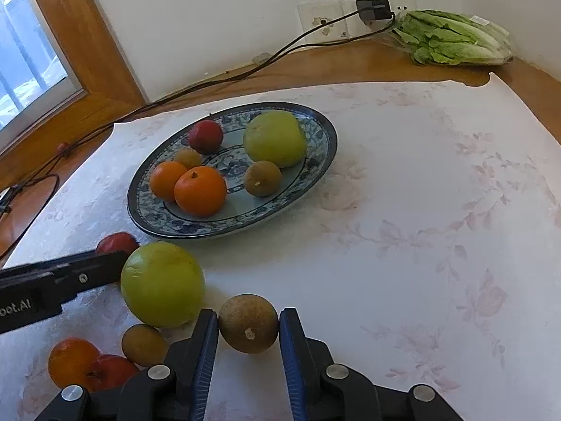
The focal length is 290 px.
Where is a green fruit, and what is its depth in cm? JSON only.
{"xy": [161, 278], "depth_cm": 13.3}
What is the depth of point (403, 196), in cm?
16.7
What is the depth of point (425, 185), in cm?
16.6
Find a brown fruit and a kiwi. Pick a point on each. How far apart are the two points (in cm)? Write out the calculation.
Brown fruit: pixel (187, 156), depth: about 22.8 cm
Kiwi: pixel (248, 320), depth: about 10.9 cm
Offset in the image plane: about 11.3 cm
Depth offset = 22.8 - 10.9 = 11.9 cm
Distance = sqrt(offset in the image plane^2 + depth offset^2) = sqrt(11.3^2 + 11.9^2) = 16.4 cm
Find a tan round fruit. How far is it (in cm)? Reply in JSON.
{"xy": [143, 343], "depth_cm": 13.4}
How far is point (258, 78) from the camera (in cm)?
41.1
